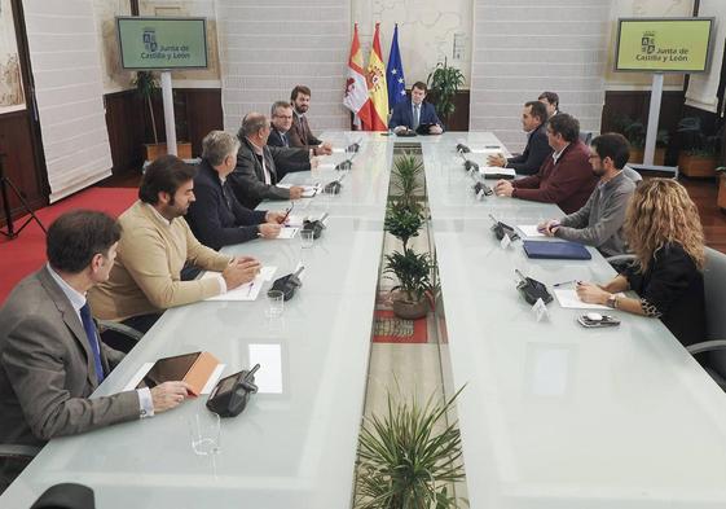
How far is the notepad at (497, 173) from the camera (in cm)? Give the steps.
Endpoints: (478, 172), (516, 173)
Real span ≈ 27.4 cm
Span in pixels = √((516 - 478)² + (173 - 172)²) = 38 px
Focal length ≈ 650 px
Distance = focal length × real span / span in pixels = 650 × 27.4 / 38 = 468.7 cm
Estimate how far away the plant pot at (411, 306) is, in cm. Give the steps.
Endpoints: (392, 306), (430, 306)
Real span ≈ 23.9 cm
Span in pixels = 430 - 392 = 38 px
Distance = focal length × real span / span in pixels = 650 × 23.9 / 38 = 408.8 cm
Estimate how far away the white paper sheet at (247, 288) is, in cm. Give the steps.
Endpoints: (201, 277), (276, 270)
Real span ≈ 29.3 cm
Span in pixels = √((276 - 201)² + (277 - 270)²) = 75 px
Distance = focal length × real span / span in pixels = 650 × 29.3 / 75 = 253.9 cm
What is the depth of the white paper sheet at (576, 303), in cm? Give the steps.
Endpoints: (558, 303), (608, 307)
Real span ≈ 18.9 cm
Span in pixels = √((608 - 558)² + (307 - 303)²) = 50 px
Distance = focal length × real span / span in pixels = 650 × 18.9 / 50 = 245.7 cm
